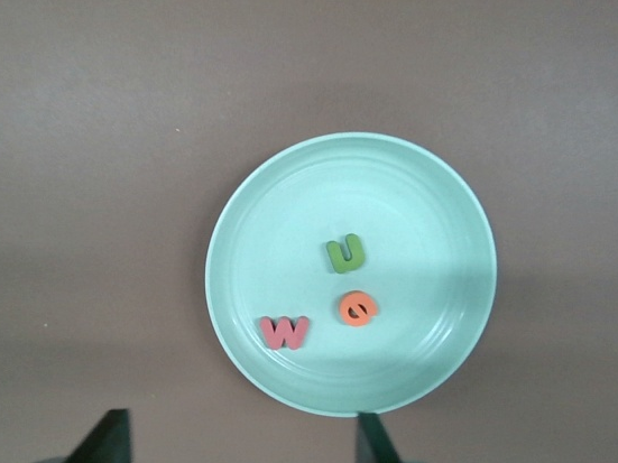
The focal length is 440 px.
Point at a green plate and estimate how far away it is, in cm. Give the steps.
Position in the image: (376, 187)
Edges: (205, 274), (495, 274)
Span in pixels = 495 − 205 = 290 px
True span ≈ 19.8 cm
Depth = focal length × true span / span in pixels = 440 × 19.8 / 290 = 30.0 cm
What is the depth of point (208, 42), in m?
0.294
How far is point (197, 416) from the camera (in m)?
0.344
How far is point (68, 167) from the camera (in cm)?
31.0
